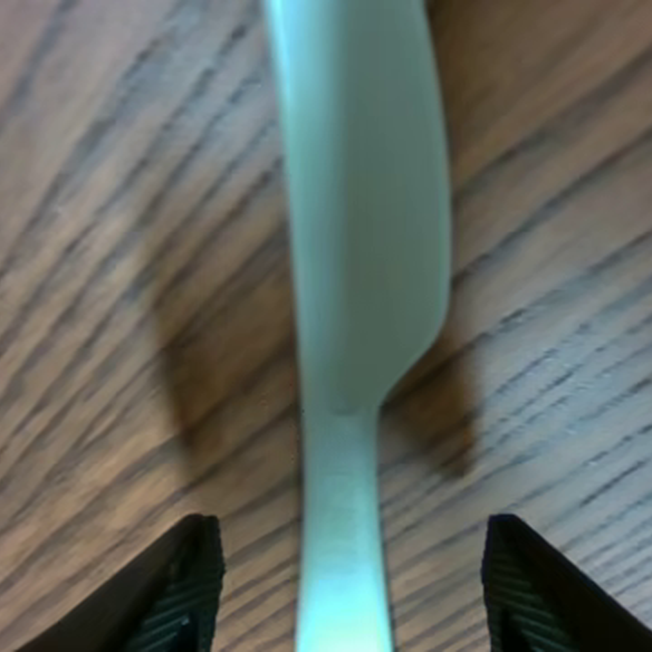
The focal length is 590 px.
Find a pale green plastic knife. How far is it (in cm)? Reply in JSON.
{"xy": [366, 153], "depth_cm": 7.9}
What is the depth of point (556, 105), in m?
0.076
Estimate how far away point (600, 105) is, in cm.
7.6
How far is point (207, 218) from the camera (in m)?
0.084
